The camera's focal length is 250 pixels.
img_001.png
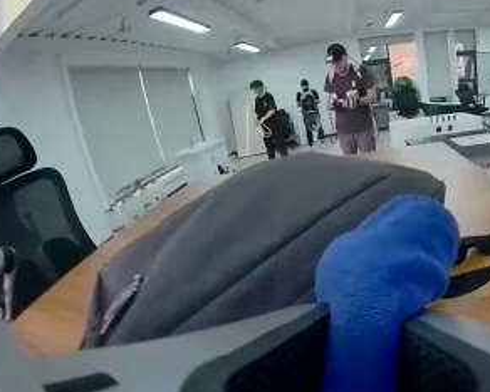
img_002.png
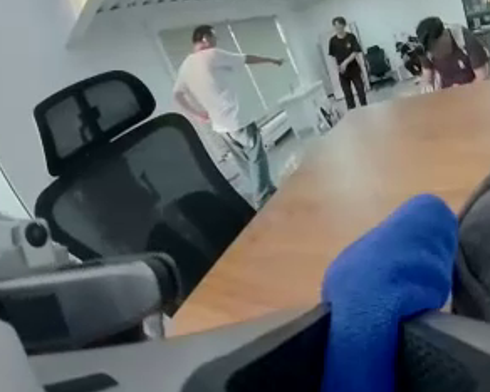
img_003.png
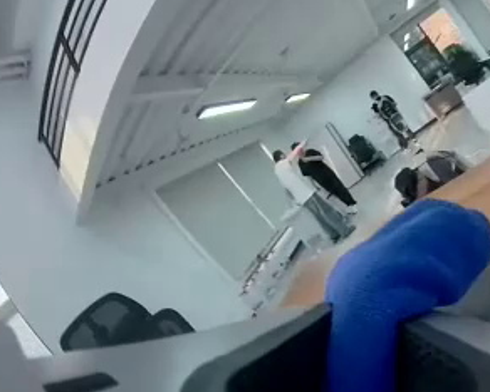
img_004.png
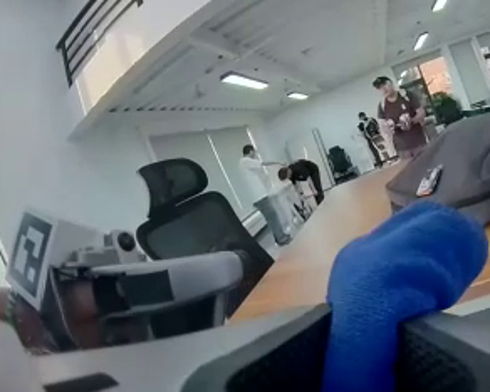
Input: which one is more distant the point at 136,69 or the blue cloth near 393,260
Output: The point at 136,69
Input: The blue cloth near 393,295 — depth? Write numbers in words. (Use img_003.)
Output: Three inches
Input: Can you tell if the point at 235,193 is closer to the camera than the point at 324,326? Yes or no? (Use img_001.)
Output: No
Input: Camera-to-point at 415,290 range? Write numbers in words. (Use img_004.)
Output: Three inches
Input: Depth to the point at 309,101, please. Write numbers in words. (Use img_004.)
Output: One hundred eighty-eight inches
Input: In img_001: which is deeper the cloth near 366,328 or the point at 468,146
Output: The point at 468,146
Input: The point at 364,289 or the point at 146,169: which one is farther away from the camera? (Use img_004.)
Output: The point at 146,169
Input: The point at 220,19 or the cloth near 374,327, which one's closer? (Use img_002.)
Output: The cloth near 374,327
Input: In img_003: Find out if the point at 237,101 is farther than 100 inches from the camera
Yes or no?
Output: Yes
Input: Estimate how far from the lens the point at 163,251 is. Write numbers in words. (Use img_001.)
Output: Twelve inches
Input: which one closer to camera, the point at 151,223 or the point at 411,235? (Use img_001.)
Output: The point at 411,235
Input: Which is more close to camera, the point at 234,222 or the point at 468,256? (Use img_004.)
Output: The point at 468,256
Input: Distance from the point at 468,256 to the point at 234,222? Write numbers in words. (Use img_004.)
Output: Forty-seven inches
